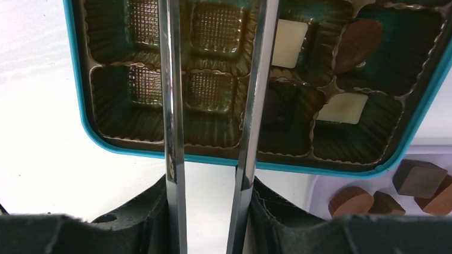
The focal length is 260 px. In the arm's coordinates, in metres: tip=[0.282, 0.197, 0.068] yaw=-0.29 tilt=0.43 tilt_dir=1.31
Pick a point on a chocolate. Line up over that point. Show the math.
Chocolate: pixel (418, 177)
Spot straight below the gripper: (209, 164)
Offset right in the picture ≈ 0.160 m
Offset up in the picture ≈ -0.032 m
Picture right, in the arm's axes = (cos(yaw), sin(yaw)) = (cos(-0.29), sin(-0.29)) = (0.958, -0.286)
Picture up, in the arm's axes = (-sin(yaw), cos(yaw)) = (0.286, 0.958)
Move = offset right * picture right + offset up * picture up = 0.160 * (0.958, -0.286) + (-0.032) * (0.286, 0.958) = (0.144, -0.076) m
New position = tip + move = (0.282, 0.197) + (0.144, -0.076) = (0.426, 0.121) m
Distance to move = sqrt(0.144^2 + (-0.076)^2) = 0.163 m
Lined up before the move (within 0.02 m)? 0.163 >= 0.02, so no
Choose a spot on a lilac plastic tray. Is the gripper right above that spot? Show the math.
Lilac plastic tray: pixel (446, 156)
Spot straight below the gripper: (209, 164)
Offset right in the picture ≈ 0.187 m
Offset up in the picture ≈ -0.020 m (measured parallel to the ground, though from here the point appears above the landing spot)
Picture right, in the arm's axes = (cos(yaw), sin(yaw)) = (cos(-0.29), sin(-0.29)) = (0.958, -0.286)
Picture up, in the arm's axes = (-sin(yaw), cos(yaw)) = (0.286, 0.958)
Move = offset right * picture right + offset up * picture up = 0.187 * (0.958, -0.286) + (-0.020) * (0.286, 0.958) = (0.173, -0.073) m
New position = tip + move = (0.282, 0.197) + (0.173, -0.073) = (0.455, 0.124) m
Distance to move = sqrt(0.173^2 + (-0.073)^2) = 0.188 m
Lined up (within 0.02 m)? 0.188 >= 0.02, so no
